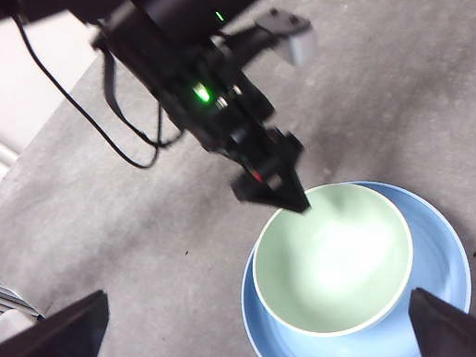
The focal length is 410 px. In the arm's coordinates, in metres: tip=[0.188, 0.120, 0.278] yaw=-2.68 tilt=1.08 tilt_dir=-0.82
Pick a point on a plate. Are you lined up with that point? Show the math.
Plate: pixel (398, 350)
Spot straight below the gripper: below the picture
Error right in the picture ≈ -0.005 m
Error up in the picture ≈ 0.056 m
Picture right, in the arm's axes = (cos(yaw), sin(yaw)) = (cos(-2.68), sin(-2.68)) = (-0.895, -0.445)
Picture up, in the arm's axes = (-sin(yaw), cos(yaw)) = (0.445, -0.895)
Move = error right * picture right + error up * picture up = -0.005 * (-0.895, -0.445) + 0.056 * (0.445, -0.895) = (0.029, -0.048) m
New position = tip + move = (0.188, 0.120) + (0.029, -0.048) = (0.217, 0.072) m
Distance to move = sqrt(0.029^2 + (-0.048)^2) = 0.056 m
Lined up (within 0.02 m)? 0.056 >= 0.02, so no
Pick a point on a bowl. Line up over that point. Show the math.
Bowl: pixel (335, 260)
Spot straight below the gripper: below the picture
Error right in the picture ≈ -0.044 m
Error up in the picture ≈ 0.143 m
Picture right, in the arm's axes = (cos(yaw), sin(yaw)) = (cos(-2.68), sin(-2.68)) = (-0.895, -0.445)
Picture up, in the arm's axes = (-sin(yaw), cos(yaw)) = (0.445, -0.895)
Move = error right * picture right + error up * picture up = -0.044 * (-0.895, -0.445) + 0.143 * (0.445, -0.895) = (0.103, -0.108) m
New position = tip + move = (0.188, 0.120) + (0.103, -0.108) = (0.291, 0.012) m
Distance to move = sqrt(0.103^2 + (-0.108)^2) = 0.149 m
Lined up to begin with (within 0.02 m)? 0.149 >= 0.02, so no
